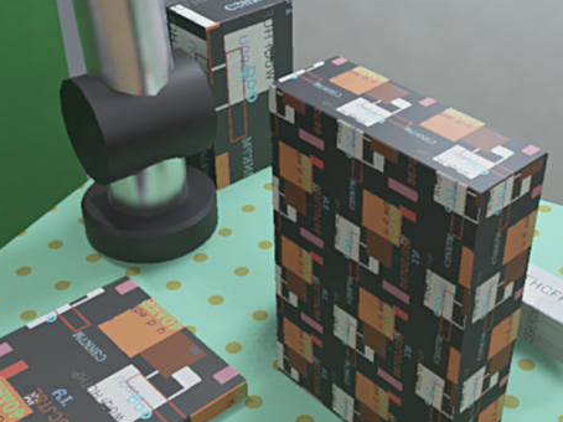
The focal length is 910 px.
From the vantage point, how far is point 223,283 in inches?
29.83

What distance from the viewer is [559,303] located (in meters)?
0.672

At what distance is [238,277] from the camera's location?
2.506 feet

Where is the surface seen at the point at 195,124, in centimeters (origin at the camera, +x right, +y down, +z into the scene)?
(-7.0, -7.0, 74.1)

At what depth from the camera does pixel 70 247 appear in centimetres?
80.3

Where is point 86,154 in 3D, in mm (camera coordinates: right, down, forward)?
(-160, -46, 754)

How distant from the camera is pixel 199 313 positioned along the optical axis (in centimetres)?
72.8

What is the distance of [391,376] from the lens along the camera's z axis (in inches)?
22.20

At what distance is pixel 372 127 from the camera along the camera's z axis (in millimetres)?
494

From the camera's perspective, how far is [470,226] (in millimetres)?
455

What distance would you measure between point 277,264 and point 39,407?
0.626ft

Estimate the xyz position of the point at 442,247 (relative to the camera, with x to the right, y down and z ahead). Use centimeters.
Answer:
(8.5, 1.9, 47.8)

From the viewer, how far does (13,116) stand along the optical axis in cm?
101.7
